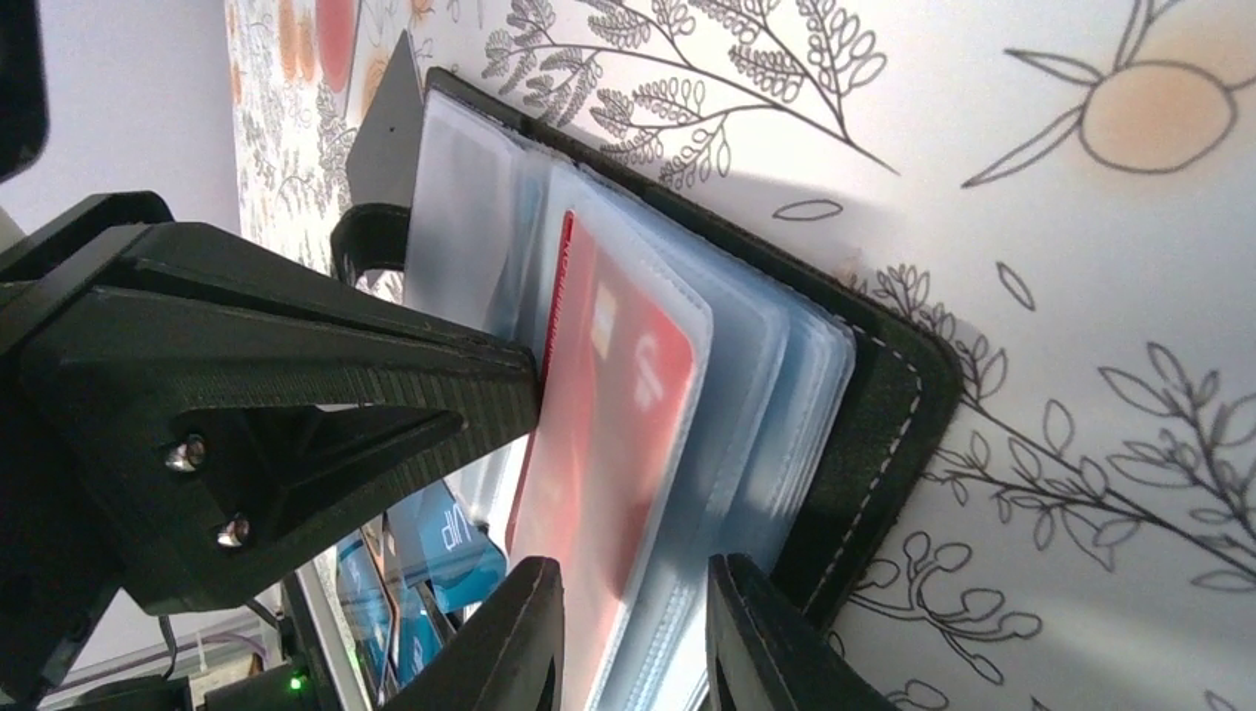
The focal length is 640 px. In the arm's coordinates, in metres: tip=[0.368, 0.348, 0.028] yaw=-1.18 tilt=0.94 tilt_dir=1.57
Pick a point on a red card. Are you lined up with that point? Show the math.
Red card: pixel (621, 369)
Going straight down, the gripper lands at: (668, 578)
Gap right in the picture ≈ -0.010 m
Gap up in the picture ≈ 0.032 m
Picture right, in the arm's axes = (cos(yaw), sin(yaw)) = (cos(-1.18), sin(-1.18)) = (0.381, -0.925)
Picture up, in the arm's axes = (-sin(yaw), cos(yaw)) = (0.925, 0.381)
Move = gap right × picture right + gap up × picture up = -0.010 × (0.381, -0.925) + 0.032 × (0.925, 0.381) = (0.026, 0.021) m
New position = tip + move = (0.368, 0.348) + (0.026, 0.021) = (0.394, 0.369) m
Length of the move = √(0.026² + 0.021²) = 0.033 m
Lined up (within 0.02 m)? 0.033 ≥ 0.02, so no
